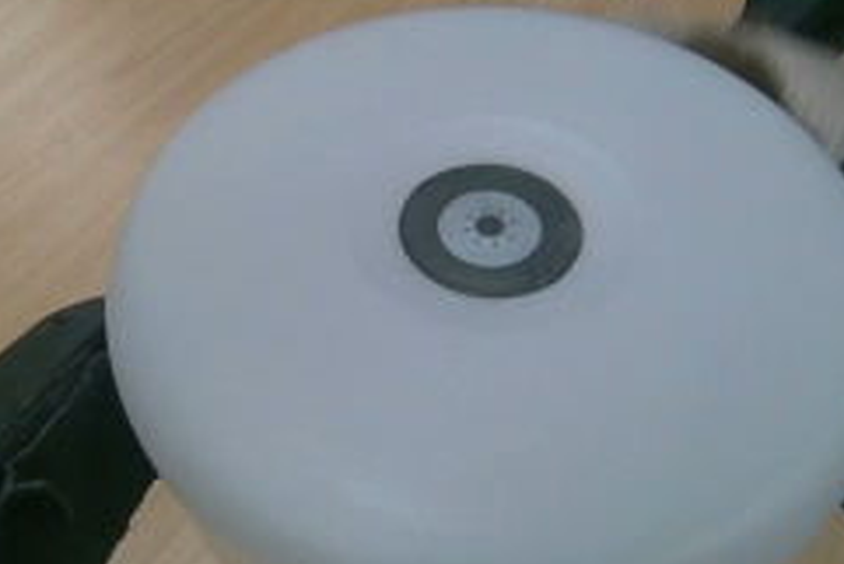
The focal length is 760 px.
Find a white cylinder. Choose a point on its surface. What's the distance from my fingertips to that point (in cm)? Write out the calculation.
Where the fingertips would meet: at (465, 327), depth: about 11.2 cm
White cylinder: at (502, 306), depth: about 6.4 cm
Forward = object depth - fingertip depth = 6.4 - 11.2 = -4.8 cm
Right of the fingertips: about -0.1 cm
Down from the fingertips: about -0.5 cm
Distance = sqrt(forward^2 + right^2 + down^2) = sqrt((-4.8)^2 + (-0.1)^2 + (-0.5)^2) = 4.8 cm
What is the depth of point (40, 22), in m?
0.311
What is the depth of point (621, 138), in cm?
7.6
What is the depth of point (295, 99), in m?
0.081
